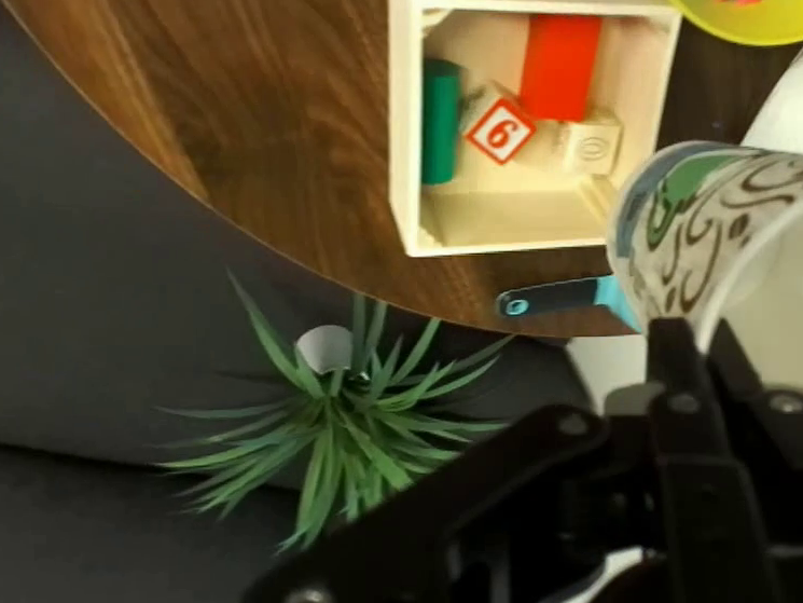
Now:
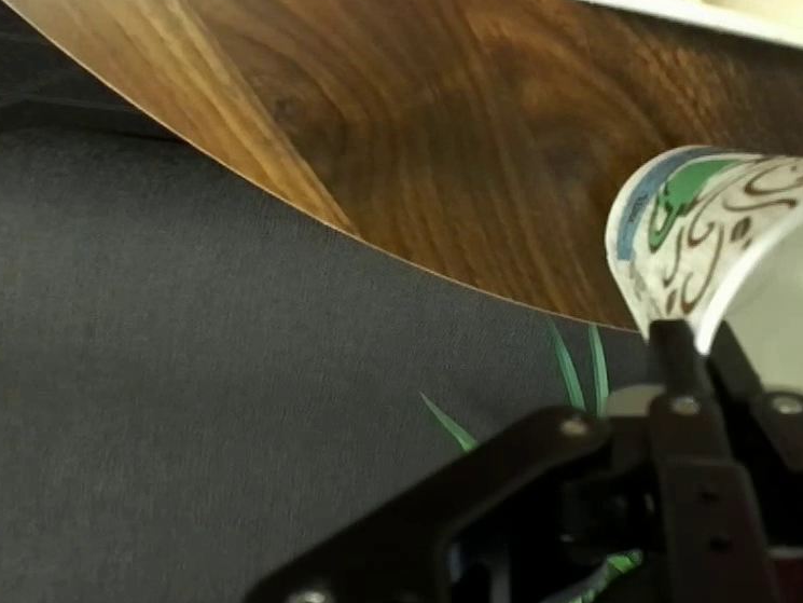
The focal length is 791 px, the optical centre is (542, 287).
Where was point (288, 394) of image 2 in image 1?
[102, 234]
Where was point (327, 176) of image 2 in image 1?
[200, 168]
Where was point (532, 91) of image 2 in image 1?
[336, 154]
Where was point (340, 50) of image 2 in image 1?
[225, 105]
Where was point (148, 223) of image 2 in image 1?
[1, 49]
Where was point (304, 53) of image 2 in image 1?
[203, 102]
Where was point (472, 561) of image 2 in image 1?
on the gripper
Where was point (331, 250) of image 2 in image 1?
hidden
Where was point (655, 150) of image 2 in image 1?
hidden
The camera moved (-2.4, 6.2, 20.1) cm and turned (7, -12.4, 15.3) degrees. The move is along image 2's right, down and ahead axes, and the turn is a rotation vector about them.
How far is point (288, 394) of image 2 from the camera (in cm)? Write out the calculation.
Match in image 1: (102, 234)
Lens distortion: small
Without the rotation = (102, 234) rotated by (-7, 12.4, -15.3) degrees = (315, 417)
Disparity in x = 315 - 288 = 27 px
Pixels from centre = 315 - 542 = -227 px
Depth = (focal length * move right - pixels from centre * move ahead) / disparity = (791 * (-2.4) - (-227) * 20.1) / 27 = (-1898.4 - (-4562.7)) / 27 = 2664.3 / 27 = 98.7 cm
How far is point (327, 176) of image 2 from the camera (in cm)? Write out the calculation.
Match in image 1: (200, 168)
Lens distortion: small
Without the rotation = (200, 168) rotated by (-7, 12.4, -15.3) degrees = (383, 335)
Disparity in y = 335 - 176 = 159 px
Pixels from centre = 335 - 287 = 48 px
Depth = (focal length * move down - pixels from centre * move ahead) / disparity = (791 * 6.2 - 48 * 20.1) / 159 = (4904.2 - 964.8) / 159 = 3939.4 / 159 = 24.8 cm
